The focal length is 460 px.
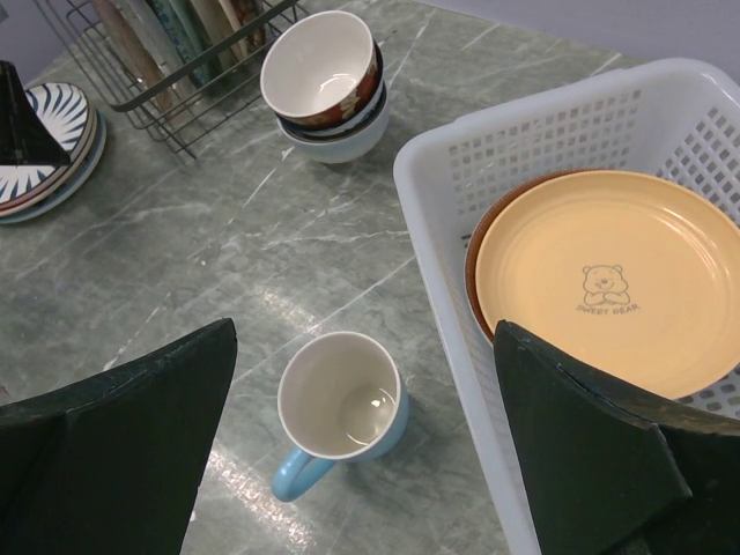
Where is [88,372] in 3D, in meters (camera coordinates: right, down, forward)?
(-0.295, 0.099, 0.456)

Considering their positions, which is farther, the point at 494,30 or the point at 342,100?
the point at 494,30

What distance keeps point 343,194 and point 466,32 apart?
275mm

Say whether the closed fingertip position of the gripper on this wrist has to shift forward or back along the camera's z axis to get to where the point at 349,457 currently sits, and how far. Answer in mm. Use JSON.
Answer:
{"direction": "forward", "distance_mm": 125}

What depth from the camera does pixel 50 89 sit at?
0.621 meters

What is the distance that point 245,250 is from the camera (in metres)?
0.486

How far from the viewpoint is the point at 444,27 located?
0.580 m

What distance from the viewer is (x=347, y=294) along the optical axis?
439 mm

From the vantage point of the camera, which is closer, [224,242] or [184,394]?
[184,394]

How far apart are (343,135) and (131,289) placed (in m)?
0.286

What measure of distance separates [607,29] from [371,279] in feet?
1.263

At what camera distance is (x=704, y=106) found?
1.150ft

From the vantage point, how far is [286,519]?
361mm

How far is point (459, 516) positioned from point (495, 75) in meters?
0.461

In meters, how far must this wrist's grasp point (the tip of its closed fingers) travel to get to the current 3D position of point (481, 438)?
0.151

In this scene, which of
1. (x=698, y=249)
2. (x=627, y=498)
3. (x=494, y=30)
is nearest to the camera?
(x=627, y=498)

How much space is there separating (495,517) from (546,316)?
0.158m

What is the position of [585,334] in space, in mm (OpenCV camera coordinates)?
(161, 46, 352)

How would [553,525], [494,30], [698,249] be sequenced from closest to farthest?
[553,525] → [698,249] → [494,30]

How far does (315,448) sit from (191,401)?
19.6cm

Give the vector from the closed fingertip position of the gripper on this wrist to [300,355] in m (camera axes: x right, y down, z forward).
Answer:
(-0.048, 0.036, 0.159)

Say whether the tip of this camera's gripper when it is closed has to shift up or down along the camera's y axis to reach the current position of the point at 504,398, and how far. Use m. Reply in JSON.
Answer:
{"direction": "down", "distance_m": 0.019}

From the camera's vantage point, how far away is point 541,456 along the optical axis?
0.347 ft

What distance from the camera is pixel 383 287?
0.435 meters

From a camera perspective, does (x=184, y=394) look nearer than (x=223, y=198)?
Yes

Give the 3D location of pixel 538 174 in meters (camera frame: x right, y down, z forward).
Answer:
(0.144, -0.091, 0.409)

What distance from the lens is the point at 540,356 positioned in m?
0.108
